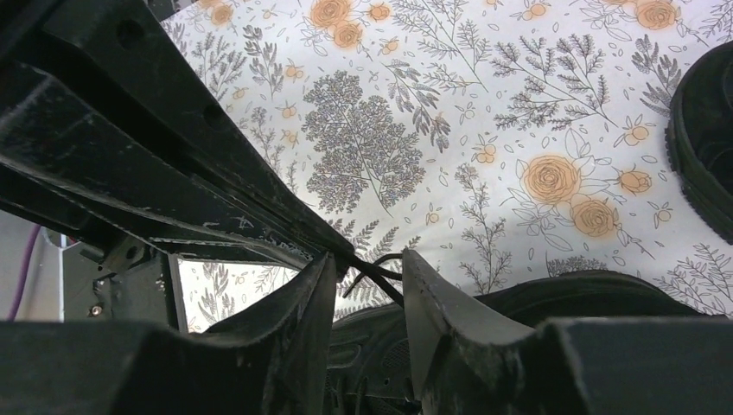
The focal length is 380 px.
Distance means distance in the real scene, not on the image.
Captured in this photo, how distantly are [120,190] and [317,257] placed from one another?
63mm

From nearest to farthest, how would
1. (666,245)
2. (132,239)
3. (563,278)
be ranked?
1. (132,239)
2. (563,278)
3. (666,245)

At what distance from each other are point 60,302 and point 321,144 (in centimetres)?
32.0

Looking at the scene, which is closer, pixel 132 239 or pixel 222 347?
pixel 222 347

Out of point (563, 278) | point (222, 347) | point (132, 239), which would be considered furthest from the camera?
point (563, 278)

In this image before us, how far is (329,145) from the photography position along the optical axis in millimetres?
346

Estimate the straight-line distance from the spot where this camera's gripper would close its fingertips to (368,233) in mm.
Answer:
163

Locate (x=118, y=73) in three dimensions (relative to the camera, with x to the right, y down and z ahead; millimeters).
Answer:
(-65, -36, 96)

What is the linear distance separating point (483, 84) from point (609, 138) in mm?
107

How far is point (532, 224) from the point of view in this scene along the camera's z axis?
27.8 centimetres

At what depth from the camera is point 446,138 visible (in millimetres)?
316

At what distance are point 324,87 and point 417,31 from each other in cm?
10.3

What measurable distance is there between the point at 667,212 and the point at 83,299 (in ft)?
1.693

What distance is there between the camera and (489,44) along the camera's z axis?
32.8cm

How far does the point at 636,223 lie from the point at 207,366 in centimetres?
30.0

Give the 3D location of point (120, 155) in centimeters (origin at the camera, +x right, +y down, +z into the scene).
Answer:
(-6.8, -1.5, 10.1)

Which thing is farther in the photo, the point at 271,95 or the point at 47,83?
the point at 271,95

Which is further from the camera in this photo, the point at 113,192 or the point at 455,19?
the point at 455,19

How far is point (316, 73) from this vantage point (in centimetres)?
37.3

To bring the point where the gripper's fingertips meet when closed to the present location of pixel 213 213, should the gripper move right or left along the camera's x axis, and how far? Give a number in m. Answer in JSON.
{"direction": "left", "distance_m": 0.051}

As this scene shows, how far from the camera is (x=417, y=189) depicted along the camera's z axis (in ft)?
1.020

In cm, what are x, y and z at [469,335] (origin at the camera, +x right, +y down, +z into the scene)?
(1.8, 2.2, 6.7)

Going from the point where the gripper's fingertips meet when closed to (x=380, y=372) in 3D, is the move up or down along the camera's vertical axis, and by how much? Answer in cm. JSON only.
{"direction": "down", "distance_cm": 7.1}

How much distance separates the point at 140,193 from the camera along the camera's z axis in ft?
0.354

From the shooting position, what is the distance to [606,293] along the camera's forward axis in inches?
6.97

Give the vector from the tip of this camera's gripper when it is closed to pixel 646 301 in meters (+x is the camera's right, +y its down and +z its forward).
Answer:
(0.124, 0.022, 0.016)

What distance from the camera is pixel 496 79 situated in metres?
0.317
